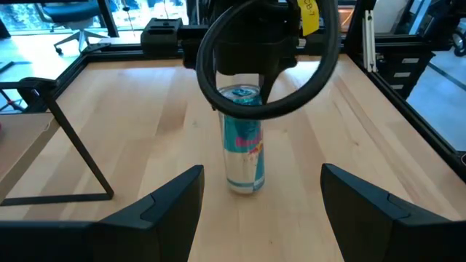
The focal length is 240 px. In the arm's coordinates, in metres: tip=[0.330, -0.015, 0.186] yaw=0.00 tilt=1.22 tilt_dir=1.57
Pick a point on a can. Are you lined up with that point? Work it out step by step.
Can: at (244, 157)
Going straight down, the gripper lands: below the picture
Gap right in the picture ≈ 0.000 m
Gap up in the picture ≈ 0.123 m
Picture right, in the arm's axes = (cos(yaw), sin(yaw)) = (cos(0.00), sin(0.00)) = (1.000, 0.000)
Picture up, in the arm's axes = (-sin(yaw), cos(yaw)) = (0.000, 1.000)
Move = gap right × picture right + gap up × picture up = 0.000 × (1.000, 0.000) + 0.123 × (0.000, 1.000) = (0.000, 0.123) m
New position = tip + move = (0.330, -0.015) + (0.000, 0.123) = (0.330, 0.108) m
Distance to move = √(0.000² + 0.123²) = 0.123 m
Lined up (within 0.02 m)? 0.123 ≥ 0.02, so no
